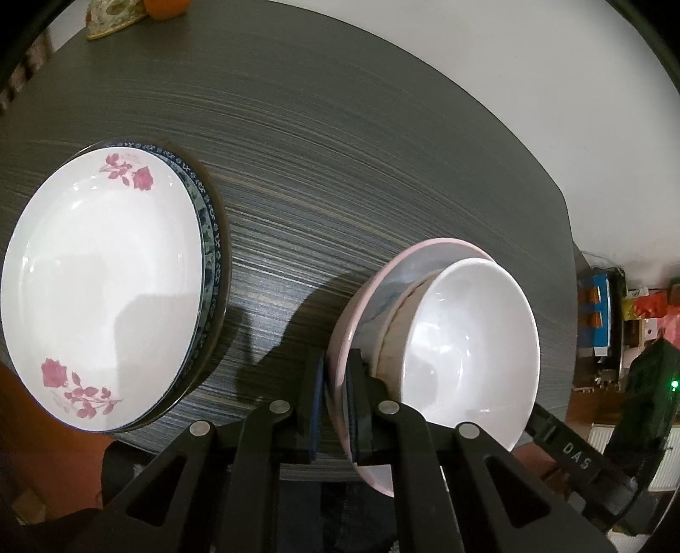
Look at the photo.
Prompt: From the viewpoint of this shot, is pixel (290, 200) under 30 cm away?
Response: Yes.

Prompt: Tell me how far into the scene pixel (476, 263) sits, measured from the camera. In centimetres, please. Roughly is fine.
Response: 12 cm.

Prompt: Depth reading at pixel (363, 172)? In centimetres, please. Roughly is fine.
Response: 23 cm.

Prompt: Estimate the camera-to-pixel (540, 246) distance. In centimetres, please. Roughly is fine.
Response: 37 cm.

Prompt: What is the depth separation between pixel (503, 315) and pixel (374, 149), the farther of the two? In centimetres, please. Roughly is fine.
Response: 9 cm.

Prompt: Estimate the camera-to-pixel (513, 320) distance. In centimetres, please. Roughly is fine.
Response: 14 cm.

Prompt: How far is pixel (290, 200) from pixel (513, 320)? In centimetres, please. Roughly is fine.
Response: 19 cm.

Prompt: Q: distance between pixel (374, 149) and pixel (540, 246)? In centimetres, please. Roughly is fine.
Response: 36 cm.

